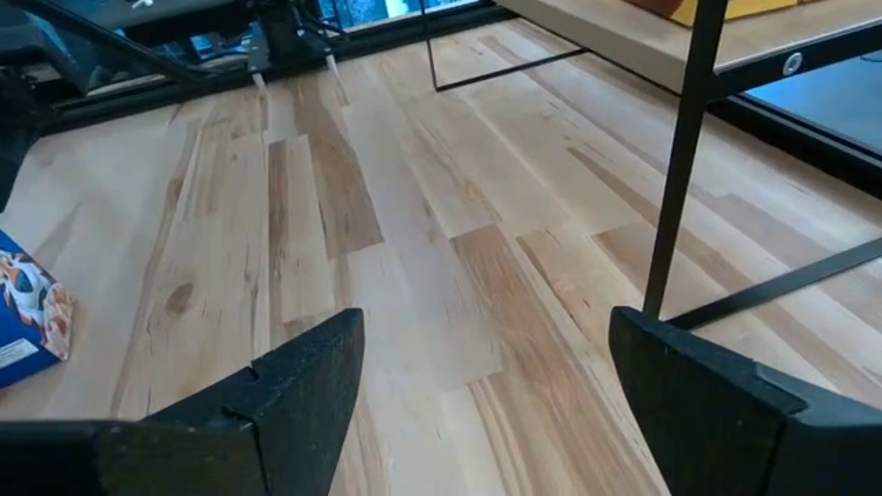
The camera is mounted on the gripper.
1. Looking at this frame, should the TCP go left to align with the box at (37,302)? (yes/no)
Yes.
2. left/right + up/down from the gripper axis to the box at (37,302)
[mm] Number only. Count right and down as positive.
(-282, 80)
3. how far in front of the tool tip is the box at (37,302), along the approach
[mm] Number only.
164
